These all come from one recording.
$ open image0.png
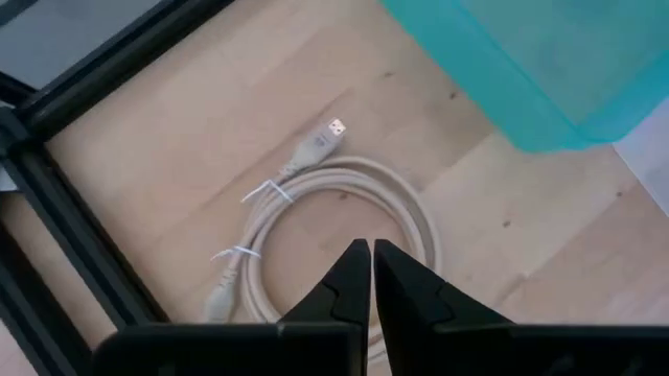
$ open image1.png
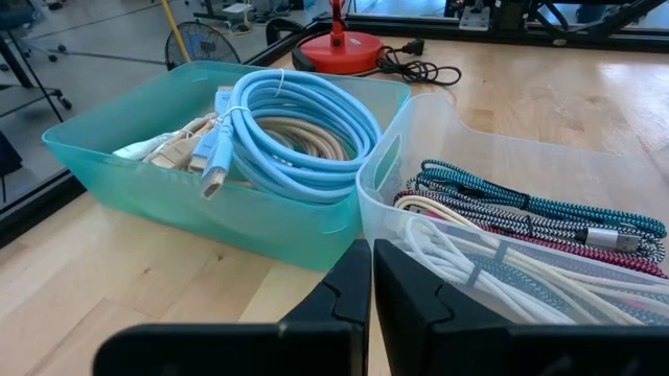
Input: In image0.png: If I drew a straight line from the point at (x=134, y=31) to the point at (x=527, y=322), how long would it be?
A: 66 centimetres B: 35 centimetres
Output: B
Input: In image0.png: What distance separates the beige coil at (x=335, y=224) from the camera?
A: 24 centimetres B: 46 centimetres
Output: A
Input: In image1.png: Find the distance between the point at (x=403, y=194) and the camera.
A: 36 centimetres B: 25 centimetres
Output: B
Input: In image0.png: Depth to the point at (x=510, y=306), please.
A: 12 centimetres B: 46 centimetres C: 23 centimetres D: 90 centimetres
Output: C
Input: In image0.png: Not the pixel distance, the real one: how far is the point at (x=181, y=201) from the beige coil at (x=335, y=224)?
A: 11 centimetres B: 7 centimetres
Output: A
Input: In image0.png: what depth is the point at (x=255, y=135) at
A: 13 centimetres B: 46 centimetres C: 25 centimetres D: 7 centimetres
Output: C
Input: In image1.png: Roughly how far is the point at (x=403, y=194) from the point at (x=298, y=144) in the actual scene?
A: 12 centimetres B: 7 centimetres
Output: A
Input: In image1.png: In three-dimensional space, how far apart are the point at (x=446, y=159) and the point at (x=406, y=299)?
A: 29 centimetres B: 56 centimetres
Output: A
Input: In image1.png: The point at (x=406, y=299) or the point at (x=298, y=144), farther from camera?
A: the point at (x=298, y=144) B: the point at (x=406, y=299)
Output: A
